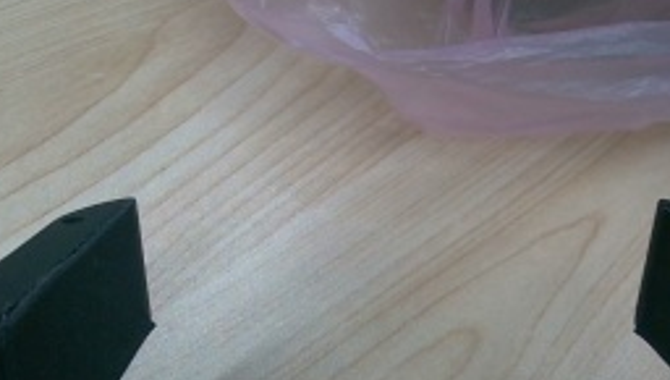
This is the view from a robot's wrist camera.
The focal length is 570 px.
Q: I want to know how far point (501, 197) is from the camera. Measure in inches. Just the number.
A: 5.8
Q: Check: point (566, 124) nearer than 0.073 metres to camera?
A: no
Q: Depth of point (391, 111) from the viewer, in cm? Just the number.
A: 16.5
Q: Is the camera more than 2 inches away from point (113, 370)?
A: yes
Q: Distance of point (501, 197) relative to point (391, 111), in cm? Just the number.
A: 4.1
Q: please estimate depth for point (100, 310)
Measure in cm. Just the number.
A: 8.2
